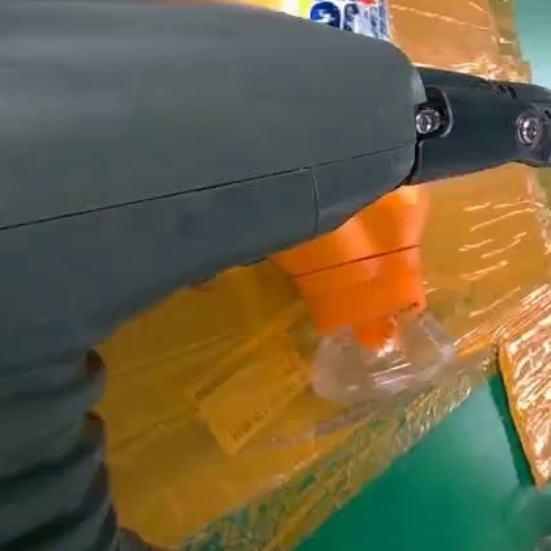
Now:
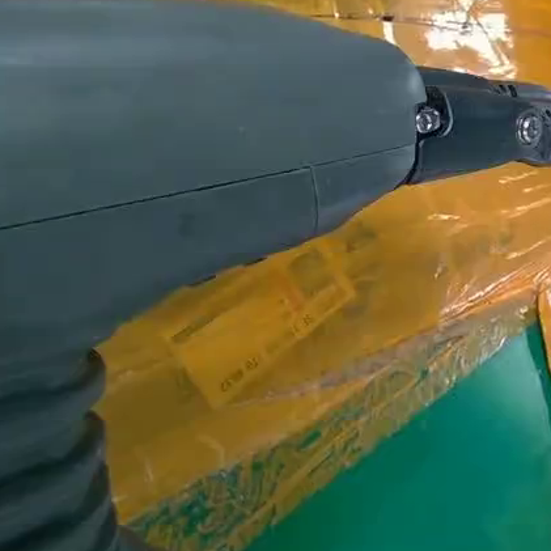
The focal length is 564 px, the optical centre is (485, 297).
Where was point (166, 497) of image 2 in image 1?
[189, 537]
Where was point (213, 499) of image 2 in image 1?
[227, 538]
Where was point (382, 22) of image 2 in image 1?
hidden
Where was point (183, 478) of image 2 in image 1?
[203, 518]
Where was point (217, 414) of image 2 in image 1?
[231, 461]
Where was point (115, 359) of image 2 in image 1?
[150, 414]
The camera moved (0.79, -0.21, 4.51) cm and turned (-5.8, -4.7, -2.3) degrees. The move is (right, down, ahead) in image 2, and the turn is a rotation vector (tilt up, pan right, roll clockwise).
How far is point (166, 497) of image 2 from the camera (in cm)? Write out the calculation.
Same point in image 1: (189, 537)
Lens distortion: small
Corrected for the turn = (189, 537) rotated by (5.8, 4.7, 2.3) degrees = (247, 454)
Disparity in x = 247 - 166 = 81 px
Pixels from centre = 247 - 485 = -238 px
Depth = (focal length × move right - pixels from centre × move ahead) / disparity = (564 × 0.79 - (-238) × 4.51) / 81 = (445.56 - (-1073.38)) / 81 = 1518.94 / 81 = 18.8 cm
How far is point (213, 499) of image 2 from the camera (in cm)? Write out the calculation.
Same point in image 1: (227, 538)
Lens distortion: small
Corrected for the turn = (227, 538) rotated by (5.8, 4.7, 2.3) degrees = (281, 458)
Disparity in x = 281 - 213 = 68 px
Pixels from centre = 281 - 485 = -204 px
Depth = (focal length × move right - pixels from centre × move ahead) / disparity = (564 × 0.79 - (-204) × 4.51) / 68 = (445.56 - (-920.04)) / 68 = 1365.6 / 68 = 20.1 cm
